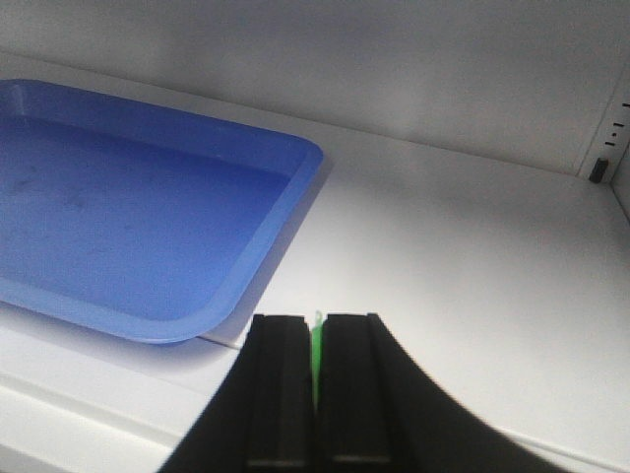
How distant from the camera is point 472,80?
502 mm

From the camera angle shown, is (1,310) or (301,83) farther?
(301,83)

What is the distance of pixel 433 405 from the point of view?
7.7 centimetres

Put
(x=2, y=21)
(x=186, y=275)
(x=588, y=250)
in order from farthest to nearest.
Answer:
(x=2, y=21)
(x=588, y=250)
(x=186, y=275)

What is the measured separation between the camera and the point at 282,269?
32.2 cm

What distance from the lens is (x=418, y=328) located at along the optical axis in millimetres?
291

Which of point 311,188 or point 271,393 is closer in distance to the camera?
point 271,393

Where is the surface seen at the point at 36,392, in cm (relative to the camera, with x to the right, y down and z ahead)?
(-12.7, 8.0, 22.4)

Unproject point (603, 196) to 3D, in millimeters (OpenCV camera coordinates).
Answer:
(283, -22, 477)

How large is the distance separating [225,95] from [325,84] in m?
0.128

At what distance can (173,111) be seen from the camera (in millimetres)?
449

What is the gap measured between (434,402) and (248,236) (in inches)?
10.82

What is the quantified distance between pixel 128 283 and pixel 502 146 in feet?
1.345

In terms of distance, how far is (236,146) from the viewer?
0.436m

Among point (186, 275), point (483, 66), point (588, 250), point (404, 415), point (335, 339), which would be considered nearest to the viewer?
point (404, 415)

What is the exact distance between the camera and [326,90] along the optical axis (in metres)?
0.553

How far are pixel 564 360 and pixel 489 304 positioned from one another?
2.09 inches

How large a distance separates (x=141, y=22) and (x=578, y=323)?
0.549 meters

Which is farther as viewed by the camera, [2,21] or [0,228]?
[2,21]

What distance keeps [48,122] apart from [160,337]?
339mm

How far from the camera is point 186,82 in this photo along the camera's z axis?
601mm

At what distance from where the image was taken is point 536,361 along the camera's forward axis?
11.01 inches

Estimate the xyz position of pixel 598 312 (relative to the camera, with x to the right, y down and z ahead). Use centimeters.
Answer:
(18.8, 6.2, 32.3)
